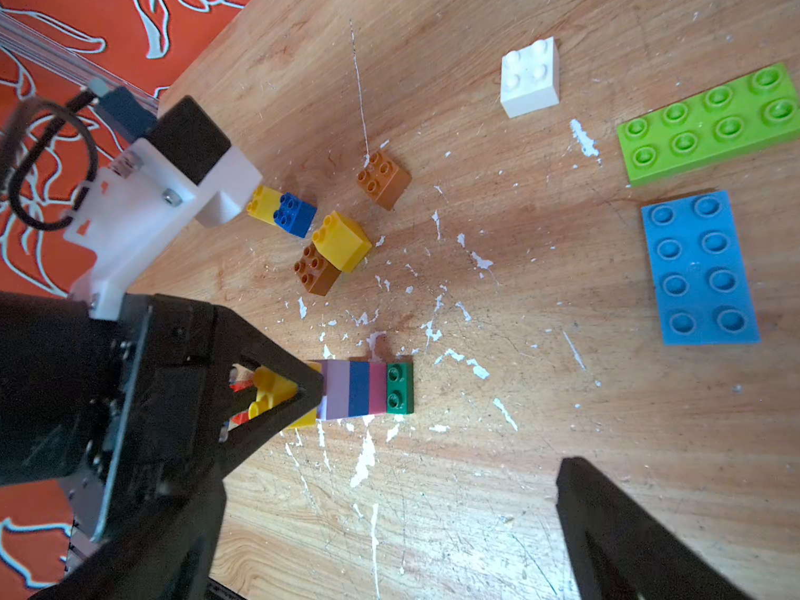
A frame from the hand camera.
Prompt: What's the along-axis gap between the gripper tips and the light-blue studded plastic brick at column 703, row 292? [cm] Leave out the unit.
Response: 7.7

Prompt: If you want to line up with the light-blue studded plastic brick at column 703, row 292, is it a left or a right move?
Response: right

